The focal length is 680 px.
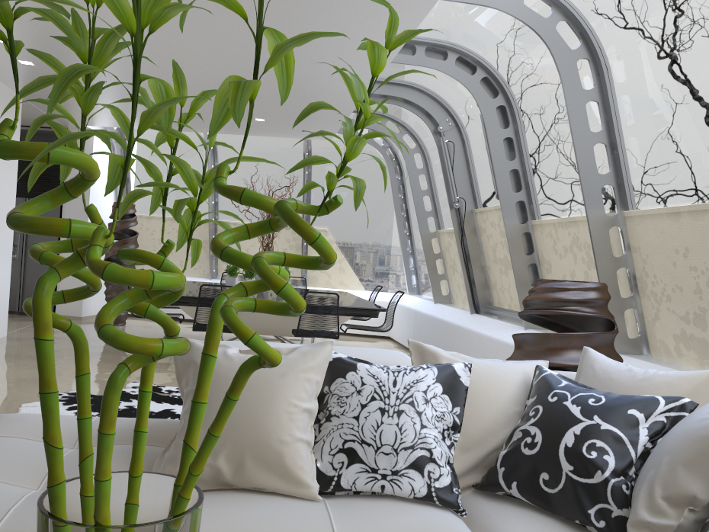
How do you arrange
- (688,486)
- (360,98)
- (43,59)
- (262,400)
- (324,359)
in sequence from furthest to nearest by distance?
(324,359)
(262,400)
(688,486)
(43,59)
(360,98)

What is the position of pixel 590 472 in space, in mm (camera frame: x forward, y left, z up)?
(2092, -732, -642)

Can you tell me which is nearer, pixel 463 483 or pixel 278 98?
pixel 463 483

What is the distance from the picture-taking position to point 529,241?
6.36 m

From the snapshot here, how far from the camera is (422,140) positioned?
9.10 metres

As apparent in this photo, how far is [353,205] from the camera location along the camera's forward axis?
1104 cm

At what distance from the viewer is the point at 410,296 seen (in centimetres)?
1084

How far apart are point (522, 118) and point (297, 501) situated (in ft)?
15.7

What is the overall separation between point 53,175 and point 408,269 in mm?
5694

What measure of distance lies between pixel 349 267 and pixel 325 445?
903cm

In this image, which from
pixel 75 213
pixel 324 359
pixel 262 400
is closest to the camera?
pixel 262 400

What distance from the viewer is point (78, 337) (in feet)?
3.04

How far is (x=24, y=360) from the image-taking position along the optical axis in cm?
670

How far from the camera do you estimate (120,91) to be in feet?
24.4

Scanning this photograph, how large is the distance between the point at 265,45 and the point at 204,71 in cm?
117

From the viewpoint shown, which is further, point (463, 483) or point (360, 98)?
point (463, 483)

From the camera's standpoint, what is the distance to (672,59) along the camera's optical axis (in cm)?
398

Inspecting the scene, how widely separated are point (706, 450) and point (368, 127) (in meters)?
7.74

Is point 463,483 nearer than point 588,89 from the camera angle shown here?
Yes

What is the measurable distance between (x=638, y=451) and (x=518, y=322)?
4.80 metres

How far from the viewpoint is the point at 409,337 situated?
952 cm

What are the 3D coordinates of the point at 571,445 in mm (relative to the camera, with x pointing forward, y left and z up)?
(2158, -694, -574)

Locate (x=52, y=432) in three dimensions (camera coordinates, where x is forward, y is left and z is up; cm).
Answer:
(81, 36, -20)
